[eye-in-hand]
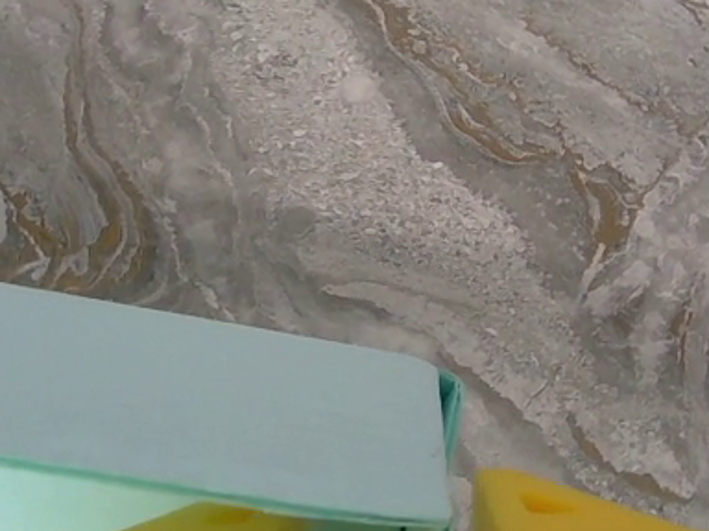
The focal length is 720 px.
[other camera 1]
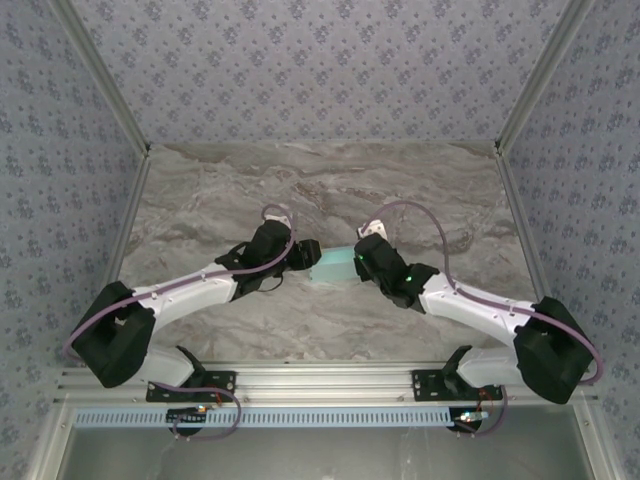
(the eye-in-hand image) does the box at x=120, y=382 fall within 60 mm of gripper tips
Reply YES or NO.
YES
